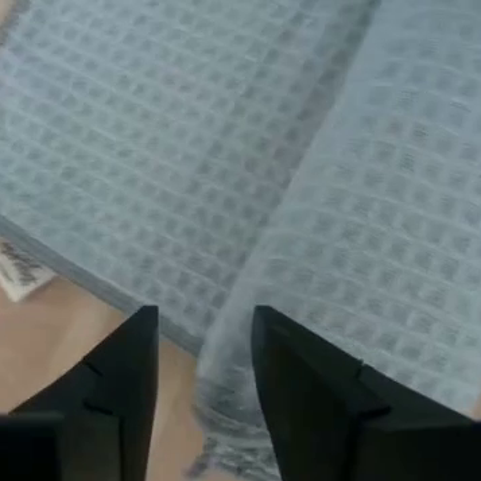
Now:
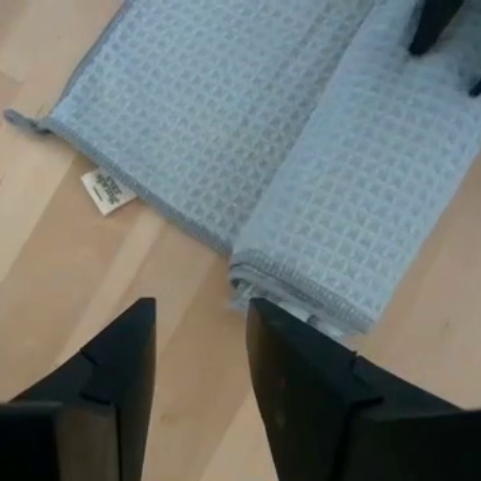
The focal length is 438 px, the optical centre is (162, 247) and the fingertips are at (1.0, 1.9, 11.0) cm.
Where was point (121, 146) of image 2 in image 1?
[31, 198]
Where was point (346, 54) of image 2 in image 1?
[366, 29]
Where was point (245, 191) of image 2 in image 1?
[222, 259]
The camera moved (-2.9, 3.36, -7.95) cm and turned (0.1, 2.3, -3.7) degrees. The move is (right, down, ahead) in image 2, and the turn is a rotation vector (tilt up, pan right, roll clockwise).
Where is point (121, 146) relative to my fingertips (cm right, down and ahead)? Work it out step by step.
Match in image 1: (31, 198)
Lens distortion: small
Without the rotation = (31, 198) rotated by (-0.1, -2.3, 3.7) degrees = (15, 189)
Shift in x = 15 - 121 = -106 px
Pixels from centre = 15 - 162 = -147 px
Depth = (focal length × move right - pixels from centre × move ahead) / shift = (438 × (-2.9) - (-147) × (-7.95)) / (-106) = (-1270.2 - 1168.65) / (-106) = -2438.85 / (-106) = 23.0 cm
Right of the camera = (x - centre x) × depth / focal length = (121 - 162) × 23.0 / 438 = -2.2 cm
Down from the camera = (y - centre y) × depth / focal length = (146 - 247) × 23.0 / 438 = -5.3 cm
Offset = (right, down, depth) - fingertips = (-2.2, -5.3, 23.0) - (1.0, 1.9, 11.0) = (-3.2, -7.2, 12.0) cm
If I closed now, would that point be between the fingertips? no
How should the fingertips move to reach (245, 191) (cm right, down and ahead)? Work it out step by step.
Match in image 1: (222, 259)
Lens distortion: small
Without the rotation = (222, 259) rotated by (-0.1, -2.3, 3.7) degrees = (203, 263)
Shift in y = 263 - 191 = 72 px
Pixels from centre = 263 - 247 = 16 px
Depth = (focal length × move down - pixels from centre × move ahead) / shift = (438 × 3.36 - 16 × (-7.95)) / 72 = (1471.68 - (-127.2)) / 72 = 1598.88 / 72 = 22.2 cm
Right of the camera = (x - centre x) × depth / focal length = (245 - 162) × 22.2 / 438 = 4.2 cm
Down from the camera = (y - centre y) × depth / focal length = (191 - 247) × 22.2 / 438 = -2.8 cm
Offset = (right, down, depth) - fingertips = (4.2, -2.8, 22.2) - (1.0, 1.9, 11.0) = (3.2, -4.7, 11.2) cm
If I closed now, would that point be between the fingertips? no
